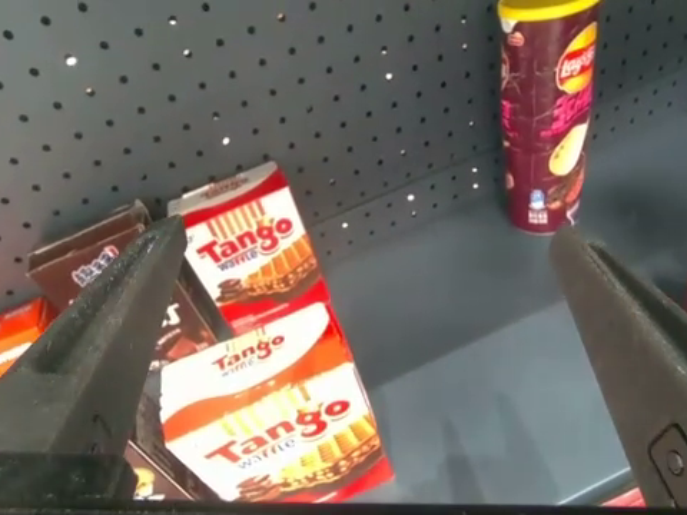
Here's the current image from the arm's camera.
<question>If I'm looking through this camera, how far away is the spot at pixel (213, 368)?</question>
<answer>0.235 metres</answer>
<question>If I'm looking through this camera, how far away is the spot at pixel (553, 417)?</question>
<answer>0.328 metres</answer>
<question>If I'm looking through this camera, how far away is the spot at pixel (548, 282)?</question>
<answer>0.415 metres</answer>
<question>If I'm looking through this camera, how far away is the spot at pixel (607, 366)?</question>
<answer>0.100 metres</answer>
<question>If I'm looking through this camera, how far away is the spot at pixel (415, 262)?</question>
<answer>0.467 metres</answer>
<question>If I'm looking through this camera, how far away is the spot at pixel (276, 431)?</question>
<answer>0.241 metres</answer>
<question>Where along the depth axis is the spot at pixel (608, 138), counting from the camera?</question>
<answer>0.517 metres</answer>
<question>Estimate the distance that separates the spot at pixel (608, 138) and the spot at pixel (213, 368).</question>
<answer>0.483 metres</answer>
